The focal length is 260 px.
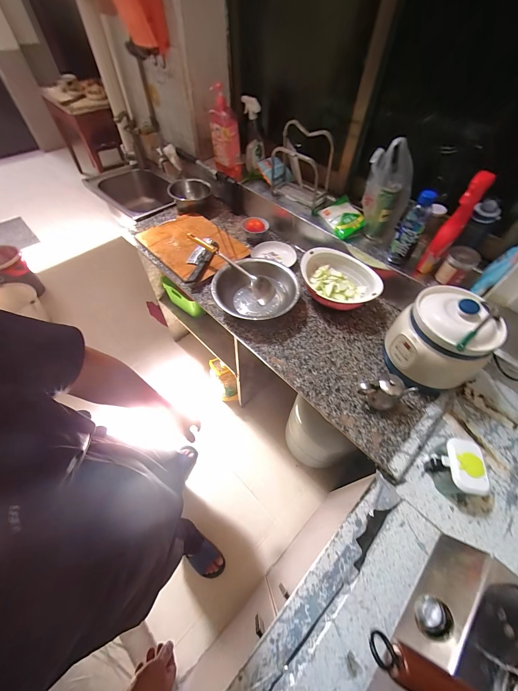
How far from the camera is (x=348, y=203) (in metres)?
0.968

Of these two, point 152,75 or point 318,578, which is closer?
point 318,578

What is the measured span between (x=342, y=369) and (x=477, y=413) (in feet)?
1.272

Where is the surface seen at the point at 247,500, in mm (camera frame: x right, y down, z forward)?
(-56, 763, 1254)

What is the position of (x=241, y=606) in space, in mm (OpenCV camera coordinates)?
(-65, 1013, 979)

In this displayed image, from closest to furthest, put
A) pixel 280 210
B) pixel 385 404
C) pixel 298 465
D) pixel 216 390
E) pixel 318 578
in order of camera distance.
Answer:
pixel 318 578
pixel 385 404
pixel 280 210
pixel 298 465
pixel 216 390

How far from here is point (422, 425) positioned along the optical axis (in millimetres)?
672

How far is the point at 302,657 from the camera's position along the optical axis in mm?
437

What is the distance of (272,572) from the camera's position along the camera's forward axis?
3.375ft

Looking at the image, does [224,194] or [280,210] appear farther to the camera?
[224,194]

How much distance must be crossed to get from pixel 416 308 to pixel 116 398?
2.400 feet

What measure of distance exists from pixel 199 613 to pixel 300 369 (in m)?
1.038

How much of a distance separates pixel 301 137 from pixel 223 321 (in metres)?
0.692

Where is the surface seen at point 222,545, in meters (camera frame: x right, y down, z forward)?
(-0.157, 0.881, 1.120)

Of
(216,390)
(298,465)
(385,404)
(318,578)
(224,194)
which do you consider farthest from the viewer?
(216,390)

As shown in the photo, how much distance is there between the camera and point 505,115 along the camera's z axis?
1.299m

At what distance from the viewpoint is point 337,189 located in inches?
42.04

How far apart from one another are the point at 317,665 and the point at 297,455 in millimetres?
673

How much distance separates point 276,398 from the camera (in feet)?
4.710

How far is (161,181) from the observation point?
4.764 ft

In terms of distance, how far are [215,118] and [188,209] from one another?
34.3 cm

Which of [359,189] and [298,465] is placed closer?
[359,189]

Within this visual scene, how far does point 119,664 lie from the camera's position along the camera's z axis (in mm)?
740
